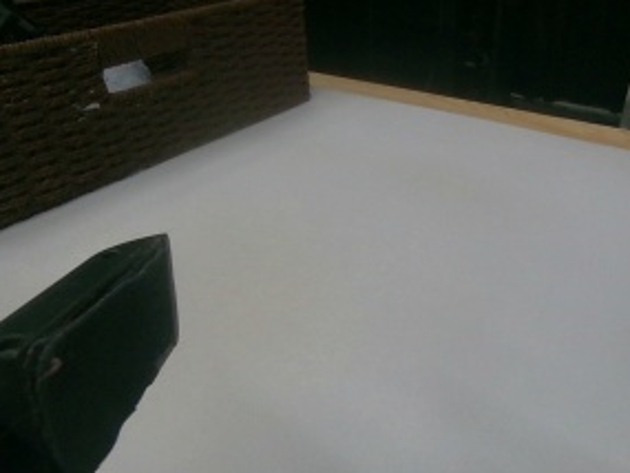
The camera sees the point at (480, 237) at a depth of 12 inches.
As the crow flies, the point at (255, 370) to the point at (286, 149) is 10 inches.
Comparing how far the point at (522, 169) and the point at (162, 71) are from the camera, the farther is the point at (162, 71).
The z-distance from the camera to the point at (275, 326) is 10 inches.
